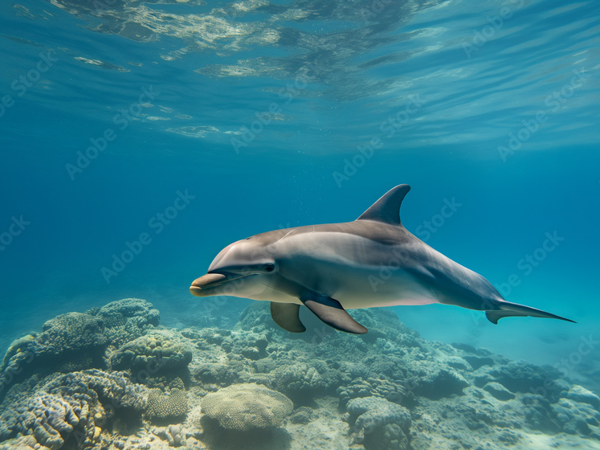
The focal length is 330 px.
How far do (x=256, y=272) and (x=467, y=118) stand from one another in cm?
2486

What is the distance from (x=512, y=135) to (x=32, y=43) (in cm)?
3204

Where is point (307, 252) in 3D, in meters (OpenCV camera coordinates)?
(0.06, 0.19, 2.22)

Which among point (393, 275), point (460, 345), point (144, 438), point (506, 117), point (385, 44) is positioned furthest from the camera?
point (506, 117)

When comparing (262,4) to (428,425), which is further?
(262,4)

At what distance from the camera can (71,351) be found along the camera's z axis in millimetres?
7272

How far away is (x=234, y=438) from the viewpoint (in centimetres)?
532

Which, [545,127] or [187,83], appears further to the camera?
[545,127]

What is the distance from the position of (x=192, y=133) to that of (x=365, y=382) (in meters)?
26.3

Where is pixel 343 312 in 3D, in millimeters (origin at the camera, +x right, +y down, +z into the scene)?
(264, 523, 1940)

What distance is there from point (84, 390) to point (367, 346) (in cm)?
783

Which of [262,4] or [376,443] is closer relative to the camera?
[376,443]

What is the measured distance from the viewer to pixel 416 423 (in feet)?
22.6

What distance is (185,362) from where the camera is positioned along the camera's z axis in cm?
681

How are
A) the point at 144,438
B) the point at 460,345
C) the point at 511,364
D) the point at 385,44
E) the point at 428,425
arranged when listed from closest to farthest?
the point at 144,438 → the point at 428,425 → the point at 511,364 → the point at 385,44 → the point at 460,345

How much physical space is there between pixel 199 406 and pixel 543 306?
122ft

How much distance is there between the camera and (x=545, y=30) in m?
11.9

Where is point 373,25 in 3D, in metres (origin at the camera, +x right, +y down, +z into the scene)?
(2.79, -7.41, 12.08)

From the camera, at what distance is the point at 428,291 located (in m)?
2.61

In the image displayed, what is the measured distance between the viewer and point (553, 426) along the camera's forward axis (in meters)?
8.12

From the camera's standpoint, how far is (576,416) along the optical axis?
8319 millimetres

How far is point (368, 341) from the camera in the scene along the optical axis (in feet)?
35.8

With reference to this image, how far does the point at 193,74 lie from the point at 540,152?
36145mm
